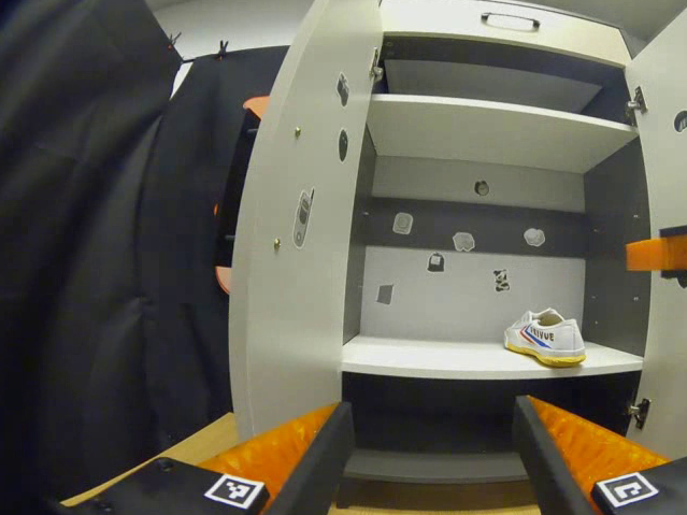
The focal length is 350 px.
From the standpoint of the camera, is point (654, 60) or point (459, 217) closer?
point (654, 60)

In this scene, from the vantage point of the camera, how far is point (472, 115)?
1.638ft

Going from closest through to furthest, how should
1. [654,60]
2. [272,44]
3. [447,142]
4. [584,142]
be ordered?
[654,60] < [584,142] < [447,142] < [272,44]

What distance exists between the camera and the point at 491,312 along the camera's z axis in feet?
2.197

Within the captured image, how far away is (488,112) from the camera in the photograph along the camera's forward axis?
1.560 ft

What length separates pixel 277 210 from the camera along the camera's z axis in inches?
9.46

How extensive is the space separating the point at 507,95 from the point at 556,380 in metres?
0.739

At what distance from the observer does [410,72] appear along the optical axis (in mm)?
615

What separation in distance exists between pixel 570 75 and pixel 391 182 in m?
0.462

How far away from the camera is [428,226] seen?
71.0 cm

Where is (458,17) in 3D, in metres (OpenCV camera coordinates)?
(0.172, -0.498, 0.456)

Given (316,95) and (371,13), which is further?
(371,13)

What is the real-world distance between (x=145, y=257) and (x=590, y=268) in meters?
1.141

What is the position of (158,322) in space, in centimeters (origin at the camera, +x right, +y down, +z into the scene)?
(-56.5, 21.1, 90.7)

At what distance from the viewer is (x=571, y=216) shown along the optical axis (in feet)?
2.088

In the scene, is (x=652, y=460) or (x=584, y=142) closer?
(x=652, y=460)

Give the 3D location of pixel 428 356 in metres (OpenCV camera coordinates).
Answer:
(0.125, 0.175, 0.500)

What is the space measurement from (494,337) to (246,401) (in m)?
0.608

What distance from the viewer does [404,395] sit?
68.3 centimetres

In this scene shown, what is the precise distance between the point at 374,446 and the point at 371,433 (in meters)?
0.053

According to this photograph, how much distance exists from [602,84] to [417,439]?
86.0cm

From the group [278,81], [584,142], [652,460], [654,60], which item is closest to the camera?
[652,460]

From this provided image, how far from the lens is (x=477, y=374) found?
1.328 ft
